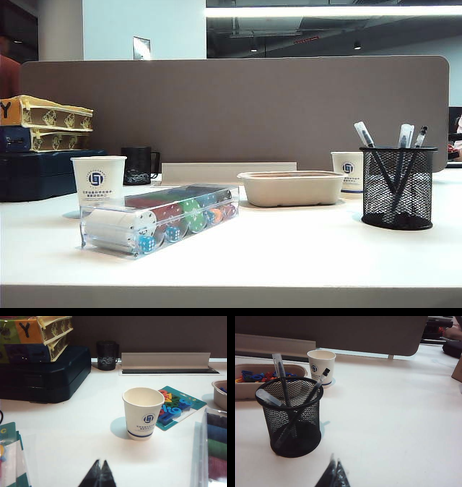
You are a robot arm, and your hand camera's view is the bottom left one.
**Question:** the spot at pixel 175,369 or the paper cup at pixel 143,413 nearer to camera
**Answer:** The paper cup at pixel 143,413.

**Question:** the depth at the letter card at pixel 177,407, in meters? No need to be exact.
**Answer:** 0.40 m.

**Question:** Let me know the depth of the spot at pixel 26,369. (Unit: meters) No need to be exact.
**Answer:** 0.39 m.

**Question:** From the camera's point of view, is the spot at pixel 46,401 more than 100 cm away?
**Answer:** No.

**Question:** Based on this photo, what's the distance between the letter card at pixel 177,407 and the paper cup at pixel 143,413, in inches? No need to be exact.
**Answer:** 6 in.

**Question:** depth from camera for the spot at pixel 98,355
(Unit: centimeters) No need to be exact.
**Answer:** 63 cm.

